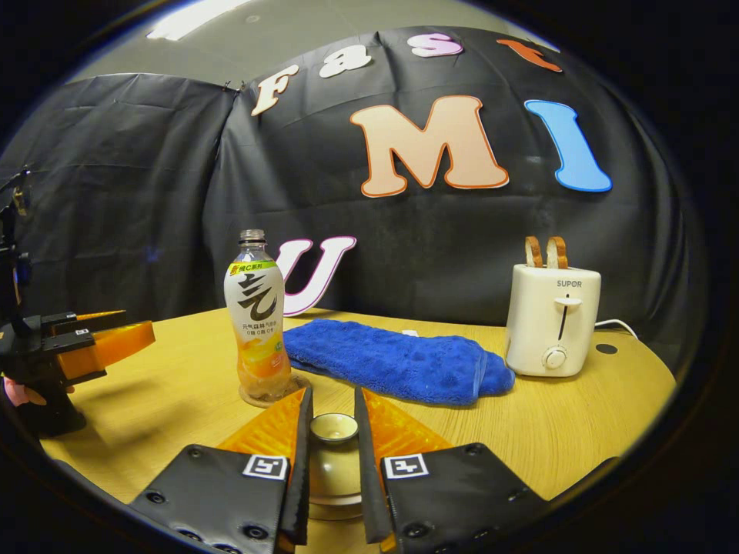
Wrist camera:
If I'm looking through this camera, how far away is pixel (456,388), in cm?
25.5

pixel (250,180) further than 170 cm from cam
No

What's the depth of pixel (294,133) in this frame, in cm?
77.9

Compute the depth difference, pixel (379,298) minus pixel (325,378). Measure in cm.
43.6

Quick one: depth of pixel (215,243), in cm?
91.3

